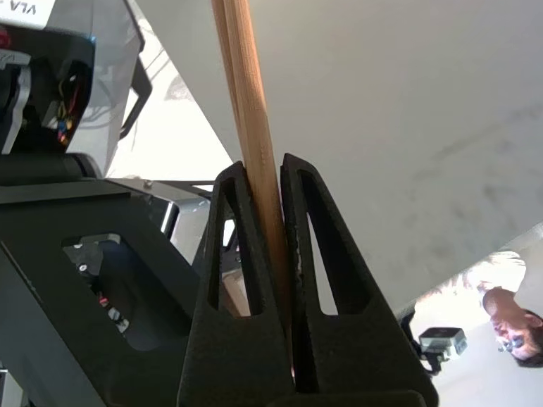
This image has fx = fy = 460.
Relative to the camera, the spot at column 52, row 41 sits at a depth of 59.1 centimetres.
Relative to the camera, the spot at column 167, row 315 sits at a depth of 39.9 centimetres.
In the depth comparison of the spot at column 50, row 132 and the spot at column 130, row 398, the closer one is the spot at column 130, row 398.
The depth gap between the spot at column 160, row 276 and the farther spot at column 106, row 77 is 28.5 centimetres.
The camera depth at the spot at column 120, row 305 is 47.3 centimetres.
